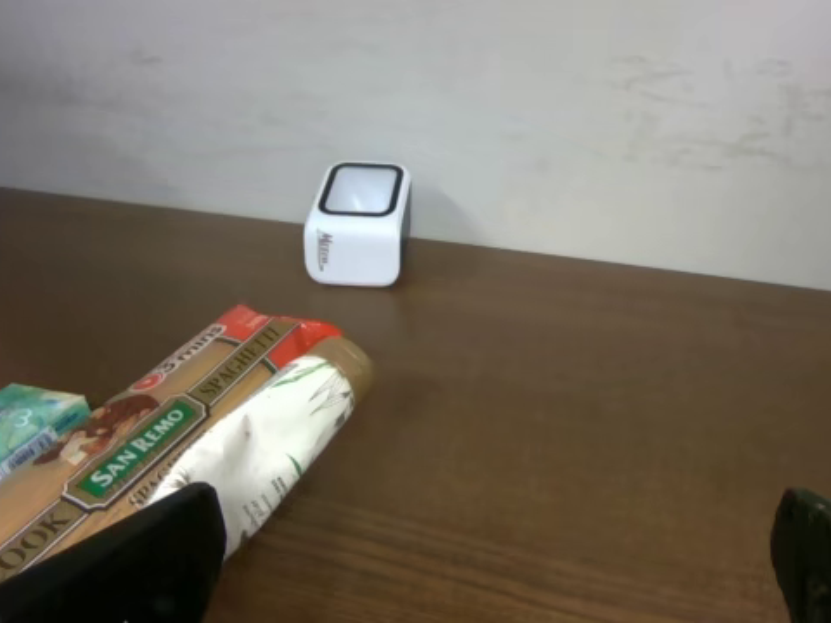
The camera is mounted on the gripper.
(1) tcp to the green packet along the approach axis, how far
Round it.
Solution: About 6 in.
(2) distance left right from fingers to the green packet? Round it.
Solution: Left 9 in.
